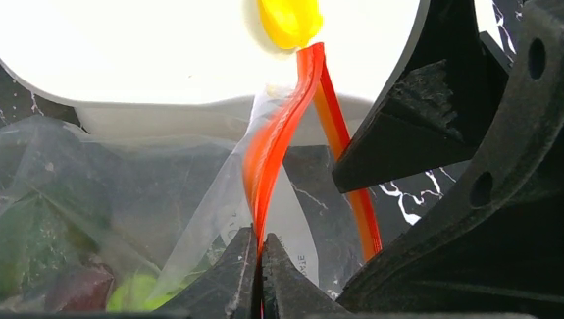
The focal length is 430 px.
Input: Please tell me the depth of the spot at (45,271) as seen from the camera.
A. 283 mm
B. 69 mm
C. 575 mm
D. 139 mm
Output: A
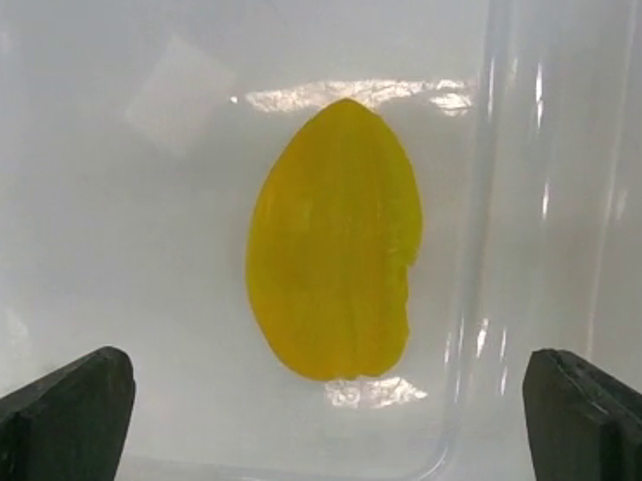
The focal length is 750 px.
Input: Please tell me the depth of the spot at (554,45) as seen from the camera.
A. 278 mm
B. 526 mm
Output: A
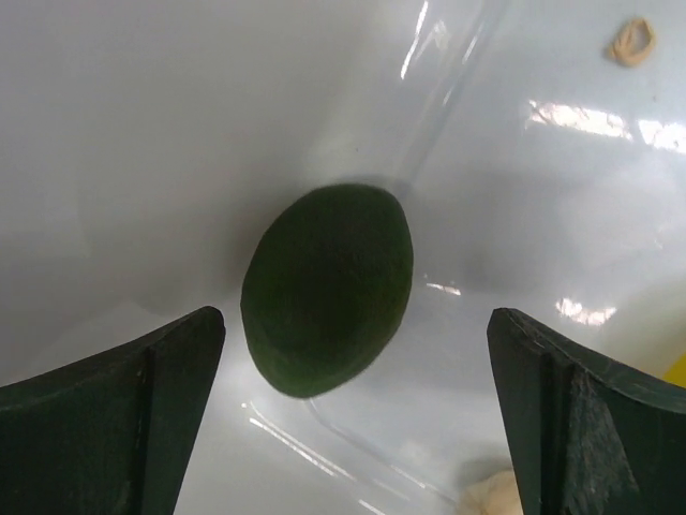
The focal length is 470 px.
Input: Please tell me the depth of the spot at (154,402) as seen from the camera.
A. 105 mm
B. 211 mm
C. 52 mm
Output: A
